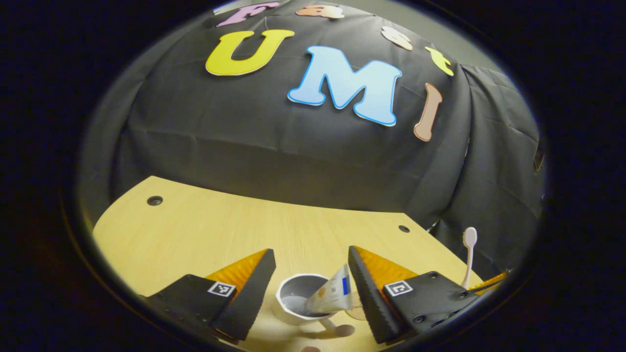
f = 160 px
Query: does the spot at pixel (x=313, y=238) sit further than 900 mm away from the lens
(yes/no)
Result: No.
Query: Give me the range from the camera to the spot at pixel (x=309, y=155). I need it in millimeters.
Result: 492
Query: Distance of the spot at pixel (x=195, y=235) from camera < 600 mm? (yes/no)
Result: Yes.
